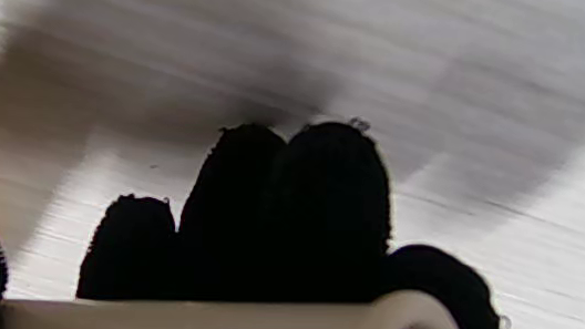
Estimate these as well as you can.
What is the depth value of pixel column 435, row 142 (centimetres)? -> 11.6 centimetres
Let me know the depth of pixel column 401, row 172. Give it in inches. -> 4.9 inches
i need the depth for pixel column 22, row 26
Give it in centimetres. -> 10.2 centimetres
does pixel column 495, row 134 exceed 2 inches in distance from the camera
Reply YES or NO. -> YES
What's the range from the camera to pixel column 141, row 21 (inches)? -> 3.9 inches
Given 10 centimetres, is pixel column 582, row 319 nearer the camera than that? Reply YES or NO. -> NO
